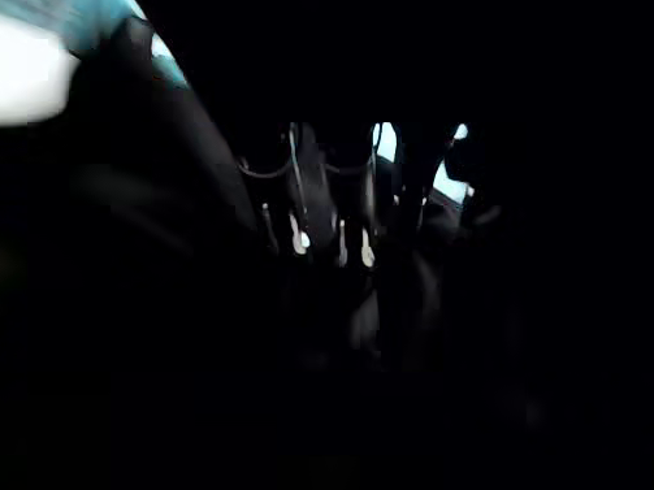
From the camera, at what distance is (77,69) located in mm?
98

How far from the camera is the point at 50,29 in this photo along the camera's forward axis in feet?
0.313

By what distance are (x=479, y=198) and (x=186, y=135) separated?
0.225ft

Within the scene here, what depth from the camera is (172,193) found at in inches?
3.91

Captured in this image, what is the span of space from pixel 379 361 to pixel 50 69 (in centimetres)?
9.7

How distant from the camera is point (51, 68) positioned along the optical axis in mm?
96

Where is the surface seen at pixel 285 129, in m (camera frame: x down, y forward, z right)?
(-0.021, 0.075, -0.007)

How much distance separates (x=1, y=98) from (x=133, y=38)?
1.17 inches

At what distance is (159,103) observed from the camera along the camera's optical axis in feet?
0.325

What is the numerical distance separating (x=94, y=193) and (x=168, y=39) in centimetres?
4.5

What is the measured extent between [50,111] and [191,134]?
0.029 m

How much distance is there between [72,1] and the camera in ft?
0.313

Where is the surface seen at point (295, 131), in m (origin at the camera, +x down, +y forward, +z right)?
(-0.022, 0.080, -0.006)

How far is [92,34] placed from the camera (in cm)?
9.8

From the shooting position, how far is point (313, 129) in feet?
0.261

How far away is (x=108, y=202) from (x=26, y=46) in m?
0.036

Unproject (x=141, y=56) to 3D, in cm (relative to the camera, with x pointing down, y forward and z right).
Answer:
(-4.2, 9.9, -4.2)

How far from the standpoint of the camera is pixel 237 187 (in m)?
0.101
